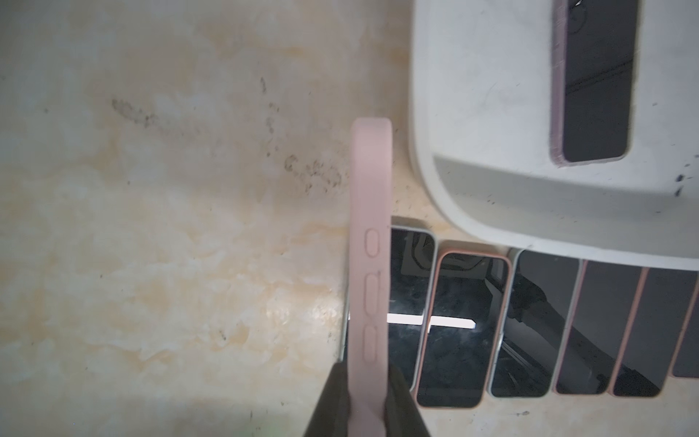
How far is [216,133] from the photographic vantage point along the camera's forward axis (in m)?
0.186

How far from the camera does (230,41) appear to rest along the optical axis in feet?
0.589

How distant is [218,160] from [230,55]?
0.238ft

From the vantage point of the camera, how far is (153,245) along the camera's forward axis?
0.190 m

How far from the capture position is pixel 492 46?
0.661ft

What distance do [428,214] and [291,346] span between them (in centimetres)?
16.3

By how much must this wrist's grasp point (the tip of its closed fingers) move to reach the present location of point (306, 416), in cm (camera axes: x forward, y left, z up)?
(12.6, 4.7, -10.7)

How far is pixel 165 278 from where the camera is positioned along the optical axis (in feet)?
0.637

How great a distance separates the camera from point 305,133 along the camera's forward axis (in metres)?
0.195

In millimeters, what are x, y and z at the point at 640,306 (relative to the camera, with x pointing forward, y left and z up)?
(256, -297, -74)

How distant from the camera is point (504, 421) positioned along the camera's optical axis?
0.848 ft

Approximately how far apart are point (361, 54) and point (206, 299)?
22.4 cm

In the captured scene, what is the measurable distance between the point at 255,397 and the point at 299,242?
136 millimetres

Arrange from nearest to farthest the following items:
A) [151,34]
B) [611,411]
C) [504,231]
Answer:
[504,231] < [151,34] < [611,411]

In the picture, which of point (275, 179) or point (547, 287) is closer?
point (275, 179)

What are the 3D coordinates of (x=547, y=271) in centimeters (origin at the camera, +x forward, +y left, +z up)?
(23.6, -18.2, -3.7)

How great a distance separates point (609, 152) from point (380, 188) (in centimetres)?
27.9

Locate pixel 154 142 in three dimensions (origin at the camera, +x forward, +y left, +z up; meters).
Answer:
(0.181, 0.150, 0.061)

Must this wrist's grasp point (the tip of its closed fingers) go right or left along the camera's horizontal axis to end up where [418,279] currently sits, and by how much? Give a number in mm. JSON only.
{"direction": "right", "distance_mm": 54}

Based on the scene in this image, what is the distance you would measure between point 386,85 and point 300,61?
0.069m

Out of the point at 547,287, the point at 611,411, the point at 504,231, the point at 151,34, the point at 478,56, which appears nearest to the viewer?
the point at 504,231

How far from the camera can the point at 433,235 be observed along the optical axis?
0.213 metres

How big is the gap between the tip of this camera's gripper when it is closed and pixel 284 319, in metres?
0.136

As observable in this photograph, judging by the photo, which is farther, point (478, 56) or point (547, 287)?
point (547, 287)

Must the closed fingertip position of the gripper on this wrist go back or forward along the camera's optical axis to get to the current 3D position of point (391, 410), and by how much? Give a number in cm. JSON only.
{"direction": "back", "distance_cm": 2.8}

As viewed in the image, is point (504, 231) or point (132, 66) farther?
point (132, 66)

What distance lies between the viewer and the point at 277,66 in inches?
7.33
